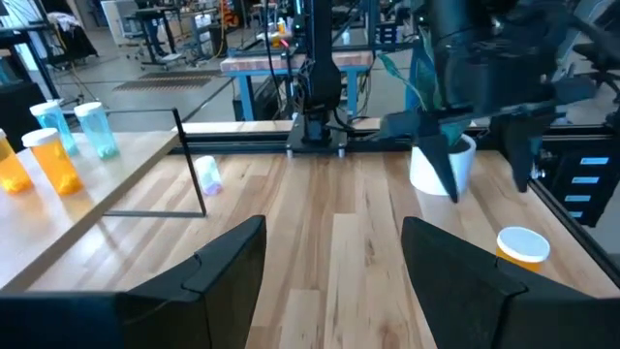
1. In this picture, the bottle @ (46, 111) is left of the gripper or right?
left
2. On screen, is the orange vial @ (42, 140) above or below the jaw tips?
above
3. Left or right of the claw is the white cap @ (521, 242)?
right
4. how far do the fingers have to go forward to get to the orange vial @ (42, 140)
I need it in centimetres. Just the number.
18.6
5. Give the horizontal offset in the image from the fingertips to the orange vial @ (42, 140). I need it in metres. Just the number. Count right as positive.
-0.262
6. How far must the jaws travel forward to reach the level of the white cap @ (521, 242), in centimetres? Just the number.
18.4
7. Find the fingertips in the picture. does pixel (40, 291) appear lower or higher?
lower
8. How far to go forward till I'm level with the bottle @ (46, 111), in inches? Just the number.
11.0
